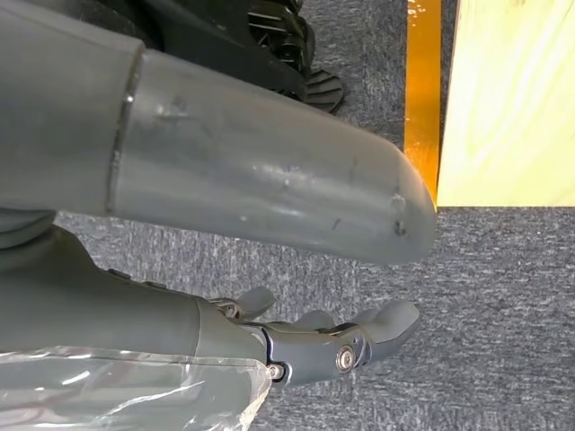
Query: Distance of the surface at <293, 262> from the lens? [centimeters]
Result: About 57.4 centimeters.
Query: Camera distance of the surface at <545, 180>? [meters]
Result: About 0.388 meters from the camera.
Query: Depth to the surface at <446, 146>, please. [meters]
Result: The depth is 0.340 meters.
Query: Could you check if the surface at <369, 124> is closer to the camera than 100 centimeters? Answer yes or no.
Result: Yes.
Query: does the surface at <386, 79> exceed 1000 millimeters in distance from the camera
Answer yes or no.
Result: No.
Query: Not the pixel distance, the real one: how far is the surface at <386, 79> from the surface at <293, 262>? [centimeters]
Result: I'd say 29.7 centimeters.
